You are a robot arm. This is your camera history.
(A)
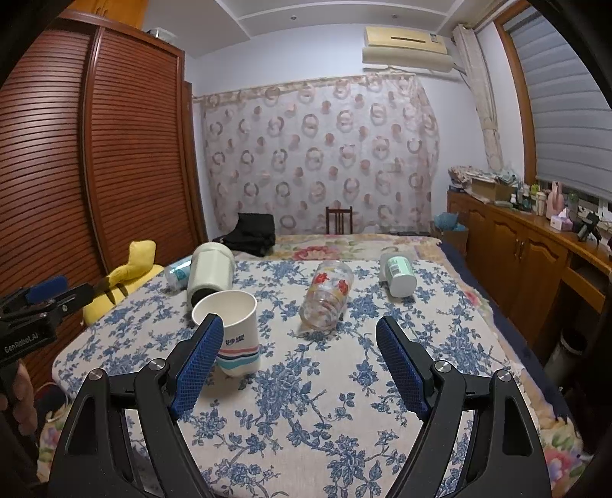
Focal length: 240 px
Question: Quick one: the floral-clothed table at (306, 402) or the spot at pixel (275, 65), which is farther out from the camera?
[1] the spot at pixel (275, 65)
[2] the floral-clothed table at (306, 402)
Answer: [1]

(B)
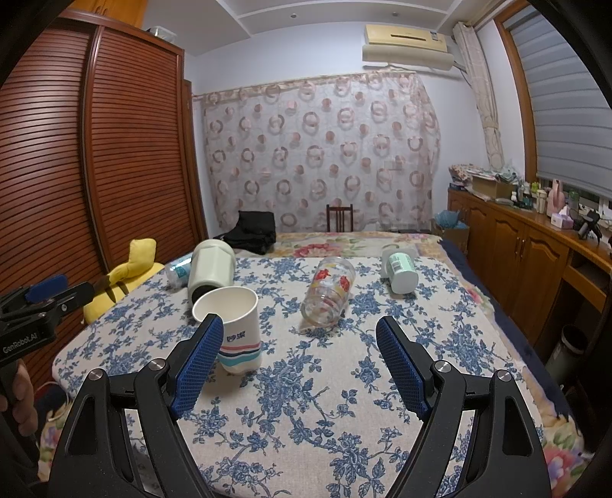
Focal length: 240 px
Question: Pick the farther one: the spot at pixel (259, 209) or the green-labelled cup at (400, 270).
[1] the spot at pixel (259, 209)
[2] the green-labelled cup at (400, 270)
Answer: [1]

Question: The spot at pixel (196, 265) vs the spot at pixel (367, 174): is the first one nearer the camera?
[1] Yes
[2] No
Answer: [1]

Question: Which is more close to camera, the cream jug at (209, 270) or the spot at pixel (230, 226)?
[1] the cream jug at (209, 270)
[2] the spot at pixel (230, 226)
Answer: [1]

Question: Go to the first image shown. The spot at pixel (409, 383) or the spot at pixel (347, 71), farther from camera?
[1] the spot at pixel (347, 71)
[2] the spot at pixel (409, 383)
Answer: [1]

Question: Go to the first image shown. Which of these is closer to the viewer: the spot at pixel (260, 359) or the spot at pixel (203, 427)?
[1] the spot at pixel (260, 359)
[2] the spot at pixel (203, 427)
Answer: [2]

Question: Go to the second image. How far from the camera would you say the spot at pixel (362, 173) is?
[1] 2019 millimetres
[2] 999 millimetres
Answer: [1]

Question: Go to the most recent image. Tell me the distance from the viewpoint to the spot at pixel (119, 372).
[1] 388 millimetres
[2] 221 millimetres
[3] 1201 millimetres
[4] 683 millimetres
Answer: [2]

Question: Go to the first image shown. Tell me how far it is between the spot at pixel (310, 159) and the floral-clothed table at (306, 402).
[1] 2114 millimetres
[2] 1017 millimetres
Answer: [1]

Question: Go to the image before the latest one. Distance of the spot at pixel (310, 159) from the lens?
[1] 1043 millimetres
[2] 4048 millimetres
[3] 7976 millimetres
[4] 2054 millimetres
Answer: [4]

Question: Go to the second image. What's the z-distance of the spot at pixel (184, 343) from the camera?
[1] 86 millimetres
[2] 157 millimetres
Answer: [1]

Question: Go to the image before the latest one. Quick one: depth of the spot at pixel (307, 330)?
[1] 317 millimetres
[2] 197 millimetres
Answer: [1]

